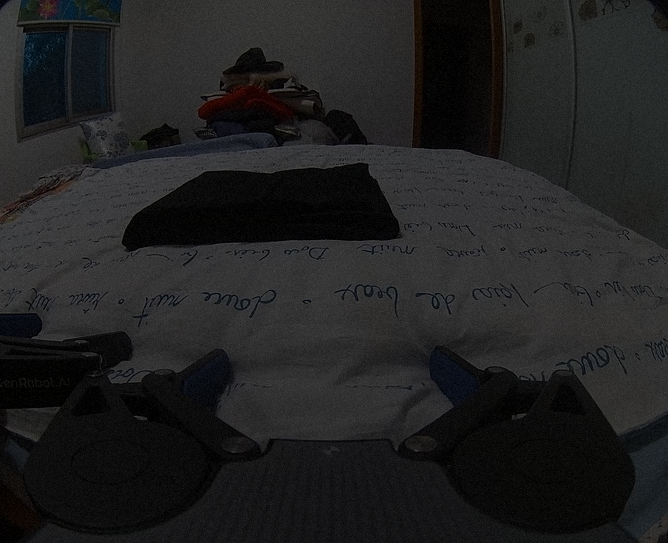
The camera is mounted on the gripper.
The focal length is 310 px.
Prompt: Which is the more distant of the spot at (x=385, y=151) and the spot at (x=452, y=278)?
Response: spot at (x=385, y=151)

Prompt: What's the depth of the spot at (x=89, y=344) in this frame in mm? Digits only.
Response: 123

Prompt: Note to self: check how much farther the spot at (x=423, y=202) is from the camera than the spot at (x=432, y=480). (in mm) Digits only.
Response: 296

